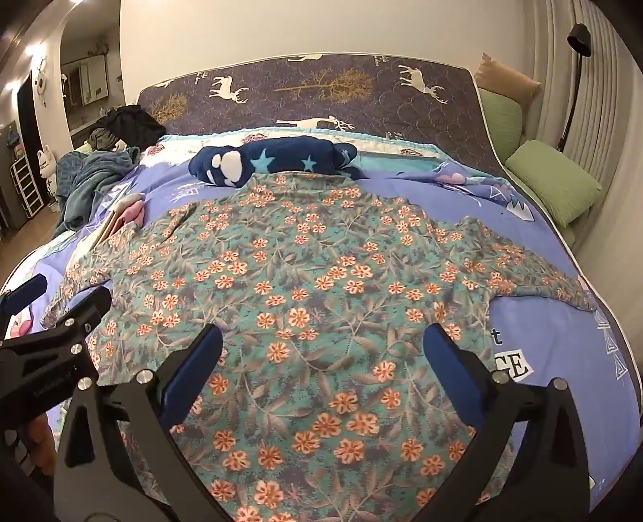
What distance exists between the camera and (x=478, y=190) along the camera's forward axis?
0.452m

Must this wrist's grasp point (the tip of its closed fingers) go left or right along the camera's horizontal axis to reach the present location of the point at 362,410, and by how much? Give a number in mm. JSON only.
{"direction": "right", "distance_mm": 29}

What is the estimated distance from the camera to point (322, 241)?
0.307 m

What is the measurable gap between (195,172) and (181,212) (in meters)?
0.208

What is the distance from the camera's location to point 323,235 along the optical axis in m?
0.316

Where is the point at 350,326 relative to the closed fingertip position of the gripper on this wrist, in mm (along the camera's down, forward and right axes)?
(25, 79, 24)

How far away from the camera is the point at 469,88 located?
88.9cm

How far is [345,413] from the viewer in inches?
6.09

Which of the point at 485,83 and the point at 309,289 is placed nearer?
the point at 309,289

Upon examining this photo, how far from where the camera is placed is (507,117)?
0.902 m

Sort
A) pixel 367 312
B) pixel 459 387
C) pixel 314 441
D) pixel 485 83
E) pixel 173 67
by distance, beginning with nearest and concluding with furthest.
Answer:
pixel 459 387
pixel 314 441
pixel 367 312
pixel 485 83
pixel 173 67

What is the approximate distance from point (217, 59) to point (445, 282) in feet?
5.035

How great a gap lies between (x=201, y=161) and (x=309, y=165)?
270mm

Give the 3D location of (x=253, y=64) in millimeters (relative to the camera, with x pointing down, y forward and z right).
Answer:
(-1001, 975, -358)

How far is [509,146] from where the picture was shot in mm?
951

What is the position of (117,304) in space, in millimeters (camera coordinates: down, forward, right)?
(58, 214, -242)

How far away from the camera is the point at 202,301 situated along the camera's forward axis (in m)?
0.228

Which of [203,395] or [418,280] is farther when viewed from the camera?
[418,280]

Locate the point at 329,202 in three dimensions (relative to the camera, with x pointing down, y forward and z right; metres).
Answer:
(-0.080, 0.377, 0.011)

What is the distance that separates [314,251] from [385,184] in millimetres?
234

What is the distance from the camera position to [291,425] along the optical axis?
5.71 inches

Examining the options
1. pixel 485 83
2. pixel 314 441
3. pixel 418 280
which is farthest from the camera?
pixel 485 83

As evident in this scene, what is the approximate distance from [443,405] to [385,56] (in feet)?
4.550

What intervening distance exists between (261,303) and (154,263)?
16.9cm

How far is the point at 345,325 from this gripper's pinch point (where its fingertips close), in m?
0.086

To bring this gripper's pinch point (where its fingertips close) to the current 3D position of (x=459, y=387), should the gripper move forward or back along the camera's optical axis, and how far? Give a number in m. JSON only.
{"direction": "back", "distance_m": 0.058}

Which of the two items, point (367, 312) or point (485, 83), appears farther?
point (485, 83)
